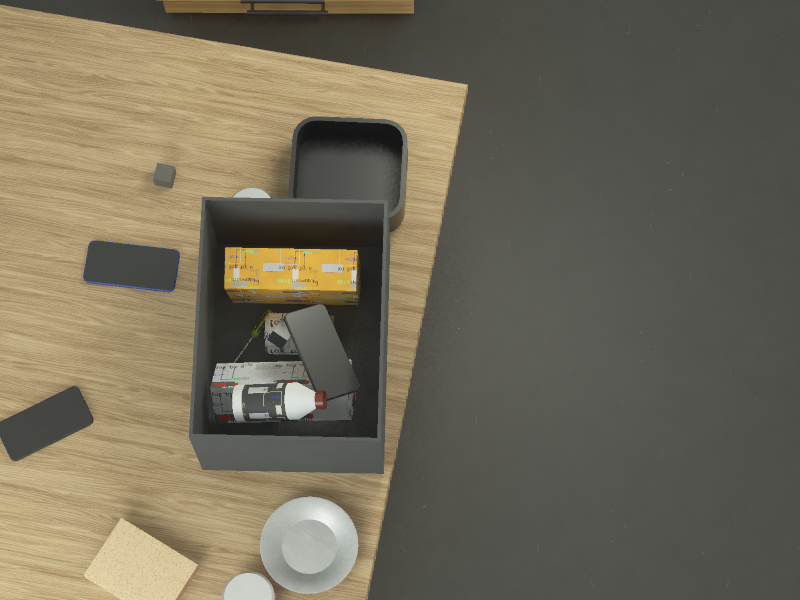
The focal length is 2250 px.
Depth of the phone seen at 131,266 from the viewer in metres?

3.82 m

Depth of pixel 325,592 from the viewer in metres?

3.65 m

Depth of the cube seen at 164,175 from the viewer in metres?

3.84 m

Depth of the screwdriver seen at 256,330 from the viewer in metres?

3.77 m

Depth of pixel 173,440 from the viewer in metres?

3.73 m

